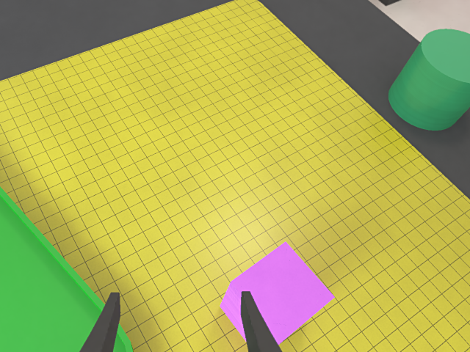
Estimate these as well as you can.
[INFO] the cylinder relative to gripper: Right: 17.4 centimeters, up: 7.4 centimeters, forward: 13.8 centimeters.
[INFO] gap fingertips the block: 5.5 centimeters.
[INFO] sideways and up-down fingertip shift to the point at (40, 0): Left: 12.1 centimeters, up: 13.5 centimeters.
